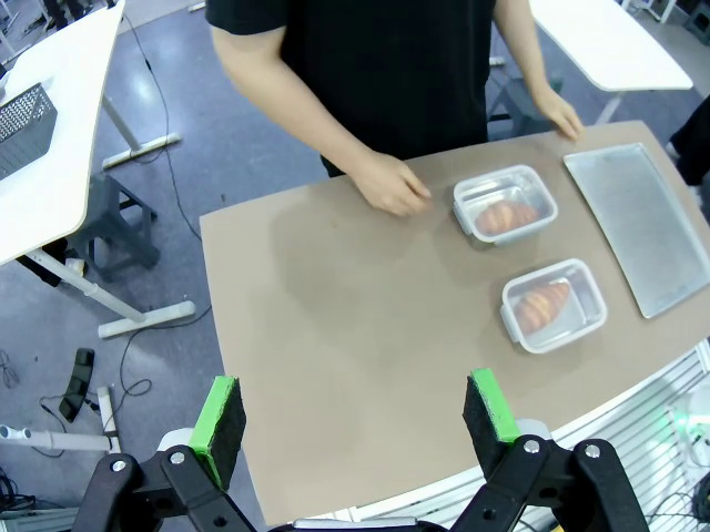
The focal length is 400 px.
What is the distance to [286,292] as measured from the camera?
71.3cm

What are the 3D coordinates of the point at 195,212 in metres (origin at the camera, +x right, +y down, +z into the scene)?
(-0.766, -0.289, 1.824)

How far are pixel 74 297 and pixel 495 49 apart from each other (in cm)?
286.5

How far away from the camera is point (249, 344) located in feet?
2.226

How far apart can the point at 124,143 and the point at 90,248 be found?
0.744 metres

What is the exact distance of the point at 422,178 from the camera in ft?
2.621

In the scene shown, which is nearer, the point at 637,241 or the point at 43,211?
the point at 637,241

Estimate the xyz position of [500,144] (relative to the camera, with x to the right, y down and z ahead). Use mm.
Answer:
(329, -288, 837)

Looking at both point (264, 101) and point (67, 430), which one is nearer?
point (264, 101)

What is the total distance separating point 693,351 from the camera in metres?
0.778

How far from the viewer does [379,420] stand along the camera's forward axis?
62.7cm

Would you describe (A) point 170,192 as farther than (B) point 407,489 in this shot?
Yes

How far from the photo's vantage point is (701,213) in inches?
30.54

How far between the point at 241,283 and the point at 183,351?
104.3cm

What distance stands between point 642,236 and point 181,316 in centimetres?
164.6

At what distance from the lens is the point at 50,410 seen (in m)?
1.460

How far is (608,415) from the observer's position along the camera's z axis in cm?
73.7
